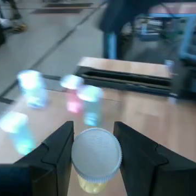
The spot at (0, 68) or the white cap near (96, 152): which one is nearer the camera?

white cap near (96, 152)

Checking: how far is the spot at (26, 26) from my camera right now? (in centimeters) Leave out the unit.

358.6

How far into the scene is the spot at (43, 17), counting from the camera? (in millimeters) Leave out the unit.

3944

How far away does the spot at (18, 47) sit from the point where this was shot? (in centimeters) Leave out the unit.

287.5

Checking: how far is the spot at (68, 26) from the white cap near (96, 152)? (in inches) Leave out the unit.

145.5

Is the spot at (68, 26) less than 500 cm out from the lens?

yes

